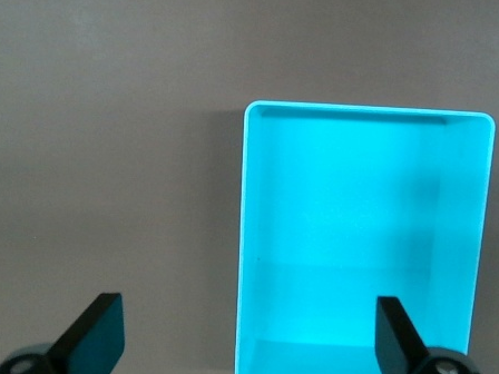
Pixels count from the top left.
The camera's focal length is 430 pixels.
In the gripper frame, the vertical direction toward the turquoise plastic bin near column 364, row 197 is down.
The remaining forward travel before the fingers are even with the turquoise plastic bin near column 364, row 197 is 354 mm.
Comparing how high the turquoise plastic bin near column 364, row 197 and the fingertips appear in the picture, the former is higher.
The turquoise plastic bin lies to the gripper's right.
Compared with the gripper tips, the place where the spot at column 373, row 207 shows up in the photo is higher.
